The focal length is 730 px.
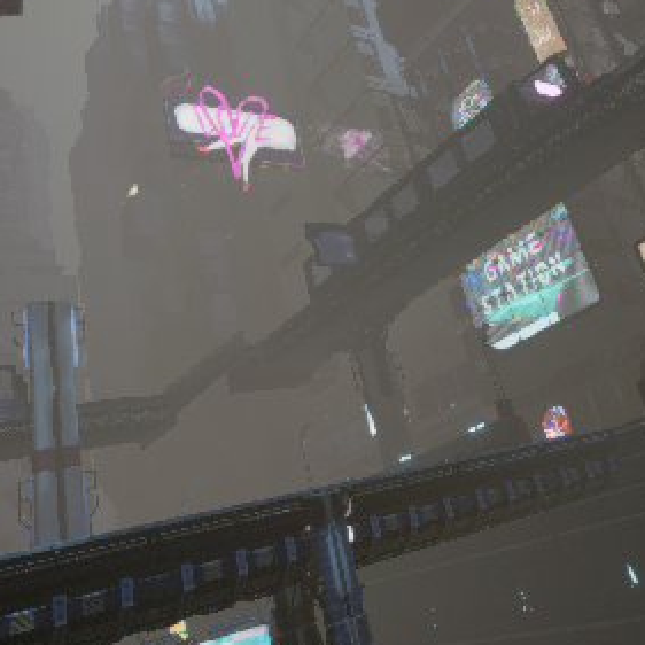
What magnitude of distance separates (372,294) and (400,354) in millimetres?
19887

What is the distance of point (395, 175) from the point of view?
62.5 m

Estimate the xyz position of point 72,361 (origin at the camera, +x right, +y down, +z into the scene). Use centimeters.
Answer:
(-1339, 166, 4300)

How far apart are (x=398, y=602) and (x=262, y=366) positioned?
17066 millimetres

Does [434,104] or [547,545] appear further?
[434,104]

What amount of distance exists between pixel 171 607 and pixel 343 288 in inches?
1026

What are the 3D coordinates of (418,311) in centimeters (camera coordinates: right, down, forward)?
(800, -125, 5964)

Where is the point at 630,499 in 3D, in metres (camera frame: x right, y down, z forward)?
(11.24, 6.20, 27.17)

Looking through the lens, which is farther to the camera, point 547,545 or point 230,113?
point 230,113

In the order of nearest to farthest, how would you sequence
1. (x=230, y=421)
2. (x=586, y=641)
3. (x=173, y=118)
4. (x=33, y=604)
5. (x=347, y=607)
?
(x=33, y=604), (x=347, y=607), (x=586, y=641), (x=173, y=118), (x=230, y=421)

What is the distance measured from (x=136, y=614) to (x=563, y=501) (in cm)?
1485

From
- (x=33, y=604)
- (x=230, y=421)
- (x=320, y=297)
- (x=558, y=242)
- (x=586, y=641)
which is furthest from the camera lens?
(x=230, y=421)

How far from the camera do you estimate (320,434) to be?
72.1 metres

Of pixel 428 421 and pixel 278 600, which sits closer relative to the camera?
pixel 278 600

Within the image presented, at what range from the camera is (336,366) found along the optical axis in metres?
70.8

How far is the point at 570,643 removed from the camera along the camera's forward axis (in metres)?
29.9

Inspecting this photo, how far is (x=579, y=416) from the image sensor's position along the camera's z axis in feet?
136

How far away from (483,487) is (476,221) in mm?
15048

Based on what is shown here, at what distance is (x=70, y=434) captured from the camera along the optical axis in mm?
41607

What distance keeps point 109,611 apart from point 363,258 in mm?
26393

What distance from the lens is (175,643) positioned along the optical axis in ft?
105

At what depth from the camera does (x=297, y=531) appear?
20230 mm

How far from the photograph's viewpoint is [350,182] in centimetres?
6787
